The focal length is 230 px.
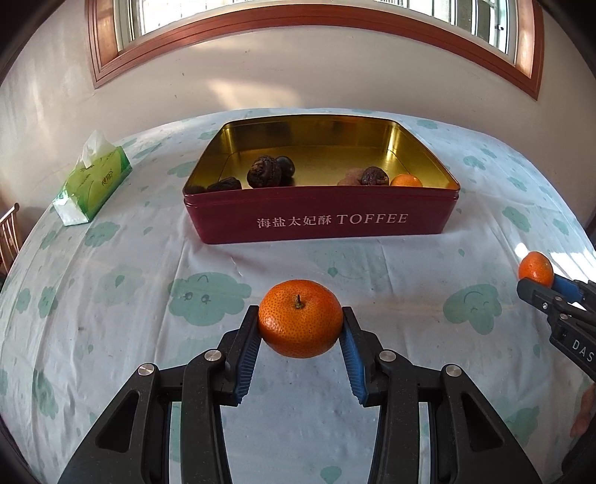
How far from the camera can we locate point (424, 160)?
212mm

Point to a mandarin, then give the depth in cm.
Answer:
(300,318), 9.6 cm

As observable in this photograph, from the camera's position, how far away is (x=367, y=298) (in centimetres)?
15.3

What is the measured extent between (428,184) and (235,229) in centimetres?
20.3

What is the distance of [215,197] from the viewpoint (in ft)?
0.503

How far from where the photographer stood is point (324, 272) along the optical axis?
6.60 inches

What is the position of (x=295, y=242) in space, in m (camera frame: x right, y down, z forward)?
(-0.003, -0.007, 0.186)

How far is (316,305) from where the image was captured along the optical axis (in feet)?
0.325

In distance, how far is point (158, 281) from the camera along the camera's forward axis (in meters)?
0.164

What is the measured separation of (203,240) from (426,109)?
680 mm

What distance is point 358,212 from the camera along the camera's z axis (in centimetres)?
16.8

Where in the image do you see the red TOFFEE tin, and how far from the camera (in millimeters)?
(320, 219), 173 millimeters

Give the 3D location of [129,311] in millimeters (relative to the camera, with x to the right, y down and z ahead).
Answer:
(-139, 49, 145)

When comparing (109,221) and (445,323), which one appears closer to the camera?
(445,323)

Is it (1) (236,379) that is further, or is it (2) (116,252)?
(2) (116,252)

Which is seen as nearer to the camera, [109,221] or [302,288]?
[302,288]

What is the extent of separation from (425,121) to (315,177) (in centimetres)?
39.7

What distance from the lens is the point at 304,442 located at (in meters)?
0.094

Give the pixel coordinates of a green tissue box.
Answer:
[91,180]

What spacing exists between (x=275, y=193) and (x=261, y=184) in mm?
71
